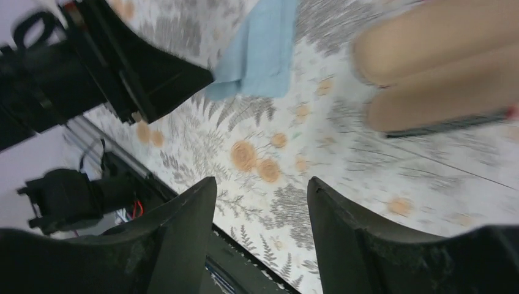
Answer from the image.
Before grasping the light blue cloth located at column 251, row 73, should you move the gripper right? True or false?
false

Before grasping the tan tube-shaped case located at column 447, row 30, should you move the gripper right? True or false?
true

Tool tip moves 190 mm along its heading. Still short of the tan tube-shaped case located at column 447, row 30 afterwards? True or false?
false

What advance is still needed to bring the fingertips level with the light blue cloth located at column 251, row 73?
~192 mm

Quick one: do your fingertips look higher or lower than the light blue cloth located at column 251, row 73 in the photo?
lower

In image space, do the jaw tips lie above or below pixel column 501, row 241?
above

